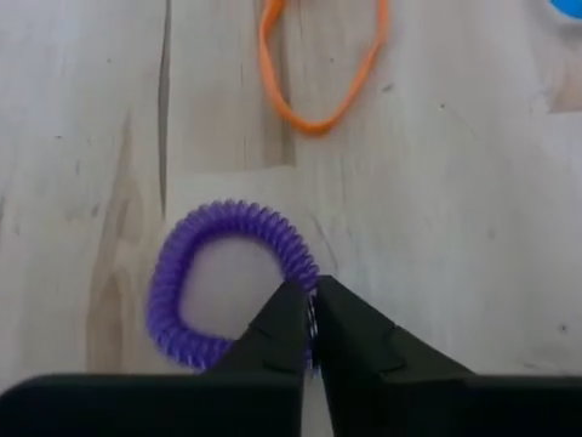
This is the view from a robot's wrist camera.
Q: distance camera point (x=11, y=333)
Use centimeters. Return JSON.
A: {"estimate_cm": 11.4}
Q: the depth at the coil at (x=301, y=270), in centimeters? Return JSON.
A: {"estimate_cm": 11.4}
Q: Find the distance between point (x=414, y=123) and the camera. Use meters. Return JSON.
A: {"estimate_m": 0.135}
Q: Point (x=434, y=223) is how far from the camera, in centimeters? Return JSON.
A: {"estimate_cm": 12.4}
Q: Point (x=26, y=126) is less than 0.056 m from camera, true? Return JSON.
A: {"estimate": false}
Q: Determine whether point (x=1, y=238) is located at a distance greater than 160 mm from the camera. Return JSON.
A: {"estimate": false}
